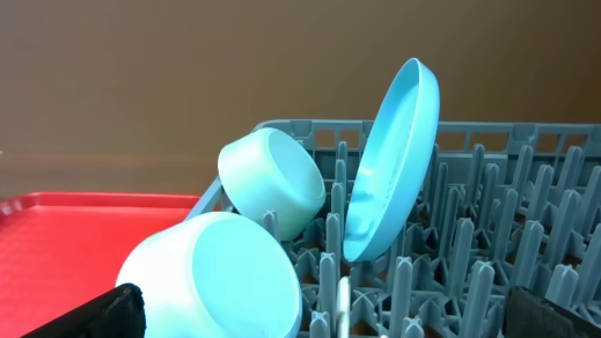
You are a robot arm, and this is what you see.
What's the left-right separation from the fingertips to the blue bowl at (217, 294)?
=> Close to 59 millimeters left.
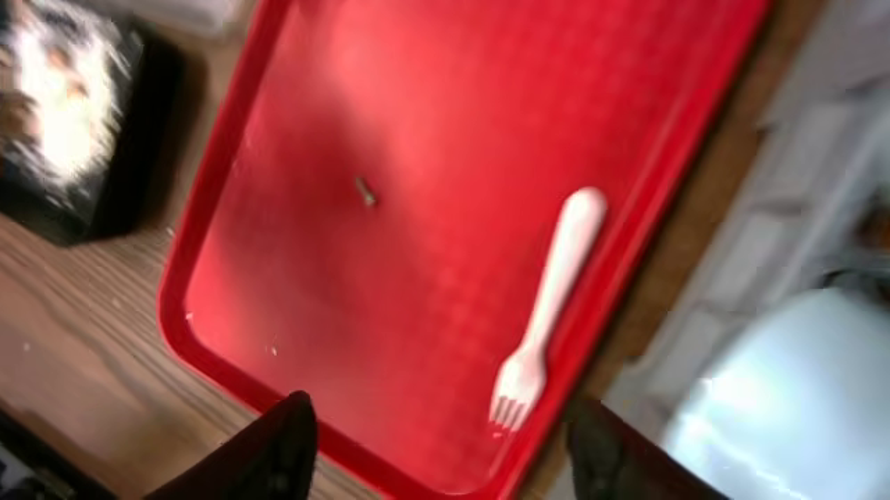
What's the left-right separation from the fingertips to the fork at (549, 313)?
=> Close to 66 millimeters right.
